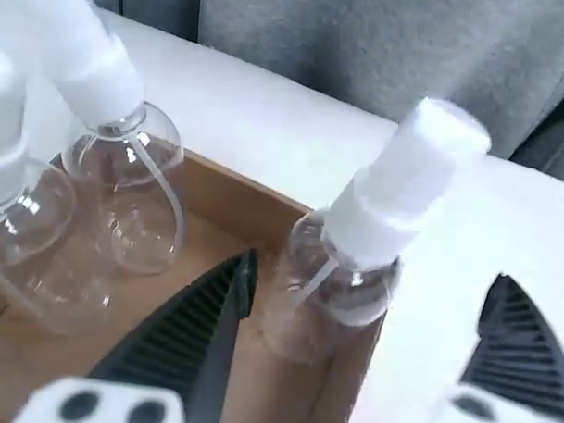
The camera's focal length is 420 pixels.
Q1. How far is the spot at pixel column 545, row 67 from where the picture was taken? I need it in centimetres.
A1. Roughly 24.3 cm.

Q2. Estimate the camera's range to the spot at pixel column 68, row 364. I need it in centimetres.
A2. Its depth is about 19.3 cm.

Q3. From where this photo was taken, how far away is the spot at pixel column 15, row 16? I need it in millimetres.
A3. Depth: 319 mm.

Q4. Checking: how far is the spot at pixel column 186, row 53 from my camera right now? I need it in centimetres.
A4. Close to 31.7 cm.

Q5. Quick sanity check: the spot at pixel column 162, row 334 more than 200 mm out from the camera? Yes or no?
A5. No.

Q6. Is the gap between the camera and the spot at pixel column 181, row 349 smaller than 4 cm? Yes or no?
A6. No.

